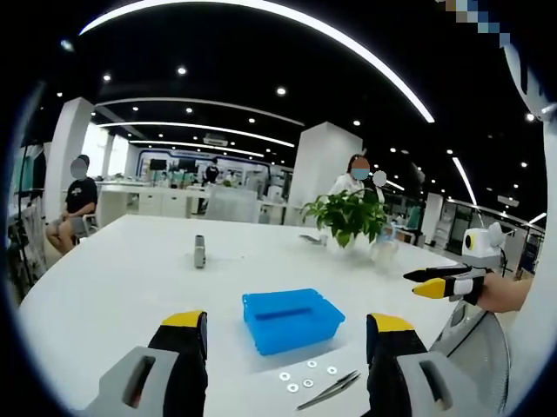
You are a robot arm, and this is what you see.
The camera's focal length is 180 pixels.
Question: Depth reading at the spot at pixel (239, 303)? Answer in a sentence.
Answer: The depth is 1.2 ft.

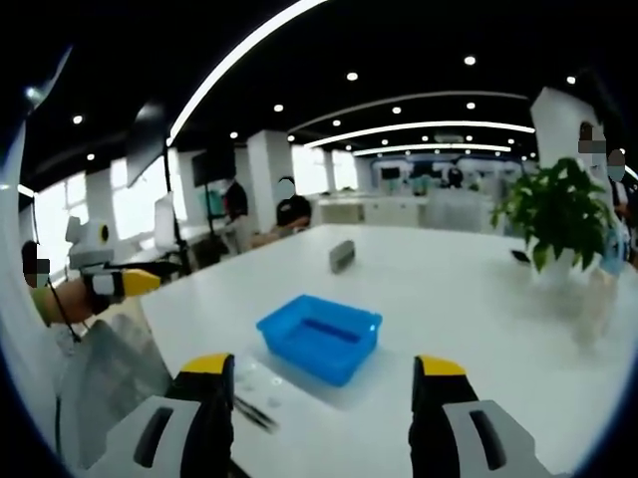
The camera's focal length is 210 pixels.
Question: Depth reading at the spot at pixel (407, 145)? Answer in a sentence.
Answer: The depth is 15.4 ft.

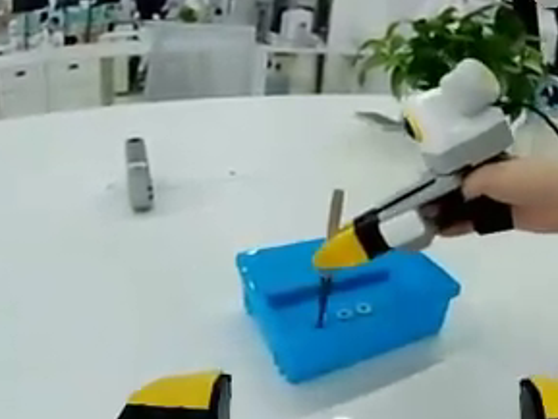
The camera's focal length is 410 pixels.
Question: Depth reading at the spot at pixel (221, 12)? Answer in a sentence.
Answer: The depth is 15.8 ft.

